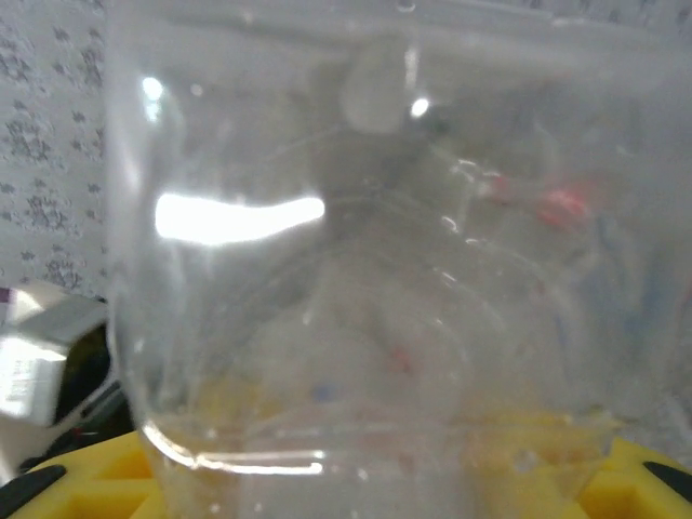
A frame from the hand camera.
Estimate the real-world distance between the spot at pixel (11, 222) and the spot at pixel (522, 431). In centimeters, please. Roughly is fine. 62 cm
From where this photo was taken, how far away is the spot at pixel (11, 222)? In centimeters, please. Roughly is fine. 50 cm
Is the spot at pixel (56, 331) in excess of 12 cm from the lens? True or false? true
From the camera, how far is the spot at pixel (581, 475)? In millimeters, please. 64 mm
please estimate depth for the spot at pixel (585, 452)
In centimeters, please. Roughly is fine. 7 cm
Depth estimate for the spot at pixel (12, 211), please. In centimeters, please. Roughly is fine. 50 cm
